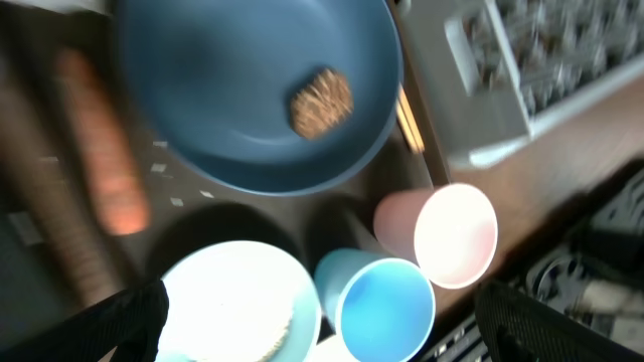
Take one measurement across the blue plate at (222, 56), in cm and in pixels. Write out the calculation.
Real size ≈ 19.0 cm
Edge pixels: (134, 97), (396, 97)
Apparent size = 396 − 134 = 262 px
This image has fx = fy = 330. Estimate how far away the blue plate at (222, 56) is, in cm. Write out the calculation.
Distance = focal length × real size / apparent size = 330 × 19.0 / 262 = 23.9 cm
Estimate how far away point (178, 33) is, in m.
0.245
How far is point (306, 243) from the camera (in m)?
0.289
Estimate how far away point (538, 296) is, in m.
0.344
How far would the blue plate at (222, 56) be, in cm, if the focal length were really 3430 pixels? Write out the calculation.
Distance = focal length × real size / apparent size = 3430 × 19.0 / 262 = 248.7 cm
